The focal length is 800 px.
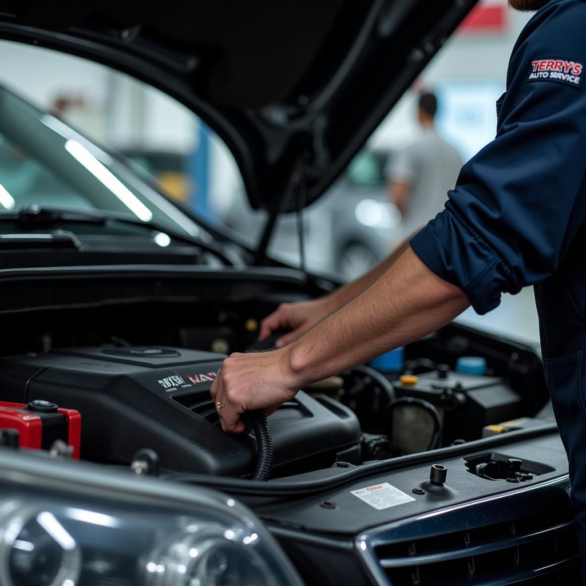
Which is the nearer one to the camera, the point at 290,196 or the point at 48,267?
the point at 48,267

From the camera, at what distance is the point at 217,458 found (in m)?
1.12

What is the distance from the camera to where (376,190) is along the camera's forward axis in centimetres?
840

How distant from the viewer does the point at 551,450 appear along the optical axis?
1397mm

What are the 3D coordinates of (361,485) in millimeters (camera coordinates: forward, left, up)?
(1103, -94, -265)

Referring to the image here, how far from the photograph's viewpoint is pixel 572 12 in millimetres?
987

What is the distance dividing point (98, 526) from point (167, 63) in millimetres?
1347

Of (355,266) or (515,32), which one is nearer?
(355,266)

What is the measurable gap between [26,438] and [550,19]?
844 mm

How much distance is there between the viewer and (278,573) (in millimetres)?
826

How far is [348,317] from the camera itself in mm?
1049

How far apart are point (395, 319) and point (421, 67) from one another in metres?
1.15

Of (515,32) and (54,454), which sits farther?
(515,32)

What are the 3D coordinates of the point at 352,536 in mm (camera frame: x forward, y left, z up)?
(936, -70, -284)

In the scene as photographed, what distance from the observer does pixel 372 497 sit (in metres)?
1.06

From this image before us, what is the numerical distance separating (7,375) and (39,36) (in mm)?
692

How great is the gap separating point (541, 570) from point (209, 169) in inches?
362

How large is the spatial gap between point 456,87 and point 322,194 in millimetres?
9547

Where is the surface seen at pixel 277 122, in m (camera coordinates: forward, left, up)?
(2.12, 0.04, 0.45)

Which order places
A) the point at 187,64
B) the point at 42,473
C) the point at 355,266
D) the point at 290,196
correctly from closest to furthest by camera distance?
the point at 42,473 < the point at 187,64 < the point at 290,196 < the point at 355,266

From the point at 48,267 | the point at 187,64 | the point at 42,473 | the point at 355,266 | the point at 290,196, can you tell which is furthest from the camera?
the point at 355,266

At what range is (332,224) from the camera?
836cm

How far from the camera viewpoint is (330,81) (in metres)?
2.03
